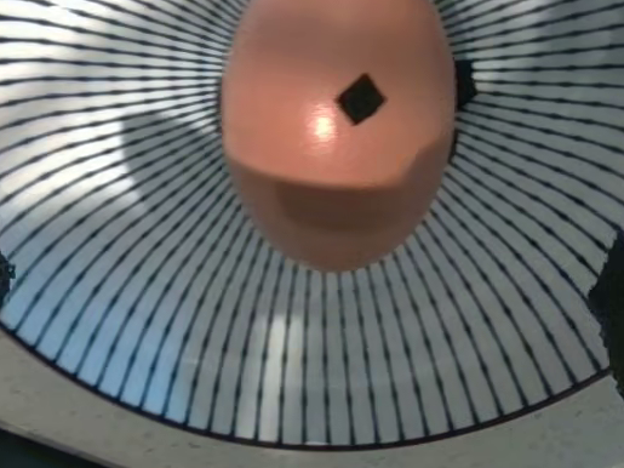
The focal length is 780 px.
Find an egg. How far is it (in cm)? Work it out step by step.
Position in the image: (337, 79)
Edge pixels: (221, 105), (454, 105)
Size in pixels = 454 − 221 = 233 px
True size ≈ 4.1 cm
Depth = focal length × true size ÷ size in pixels = 780 × 4.1 ÷ 233 = 13.7 cm
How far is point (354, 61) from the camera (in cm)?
12.4
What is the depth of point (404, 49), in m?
0.13
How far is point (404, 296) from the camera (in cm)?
19.3
